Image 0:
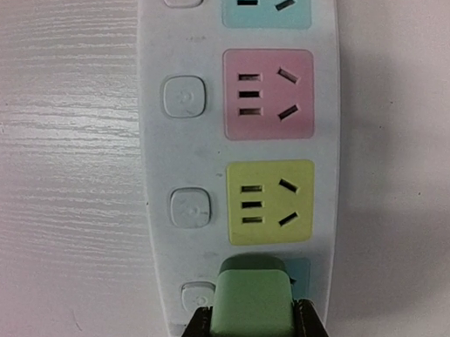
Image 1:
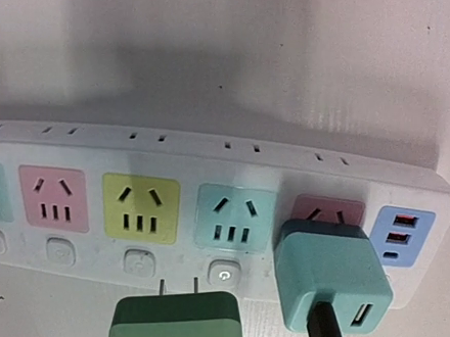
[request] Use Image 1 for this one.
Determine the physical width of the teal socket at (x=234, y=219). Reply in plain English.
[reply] roughly 3.4 centimetres
